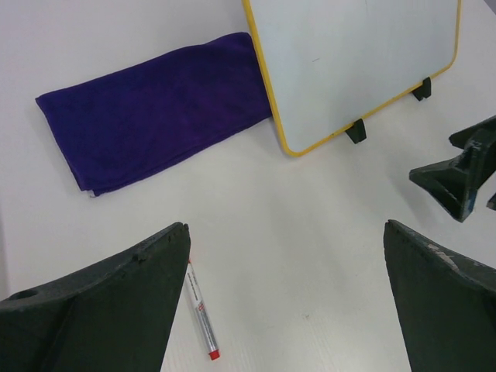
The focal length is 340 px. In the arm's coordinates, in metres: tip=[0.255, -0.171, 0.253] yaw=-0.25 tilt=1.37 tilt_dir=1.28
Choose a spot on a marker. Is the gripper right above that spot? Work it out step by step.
Marker: at (203, 310)
Where the gripper would land: (246, 307)
Offset right in the image ≈ -0.044 m
Offset up in the image ≈ -0.004 m
Image right, in the arm's axes = (cos(yaw), sin(yaw)) = (cos(-0.25), sin(-0.25)) = (0.969, -0.247)
Image up, in the arm's axes = (-sin(yaw), cos(yaw)) = (0.247, 0.969)
Move = offset right × image right + offset up × image up = -0.044 × (0.969, -0.247) + (-0.004) × (0.247, 0.969) = (-0.044, 0.007) m
New position = tip + move = (0.255, -0.171) + (-0.044, 0.007) = (0.211, -0.164) m
Length of the move = √((-0.044)² + 0.007²) = 0.045 m
Lined up (within 0.02 m)? 0.045 ≥ 0.02, so no
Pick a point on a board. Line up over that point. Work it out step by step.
Board: at (349, 52)
Where the gripper would land: (246, 307)
Offset right in the image ≈ 0.102 m
Offset up in the image ≈ 0.286 m
Image right, in the arm's axes = (cos(yaw), sin(yaw)) = (cos(-0.25), sin(-0.25)) = (0.969, -0.247)
Image up, in the arm's axes = (-sin(yaw), cos(yaw)) = (0.247, 0.969)
Move = offset right × image right + offset up × image up = 0.102 × (0.969, -0.247) + 0.286 × (0.247, 0.969) = (0.169, 0.252) m
New position = tip + move = (0.255, -0.171) + (0.169, 0.252) = (0.424, 0.081) m
Length of the move = √(0.169² + 0.252²) = 0.303 m
Lined up before the move (within 0.02 m)? 0.303 ≥ 0.02, so no
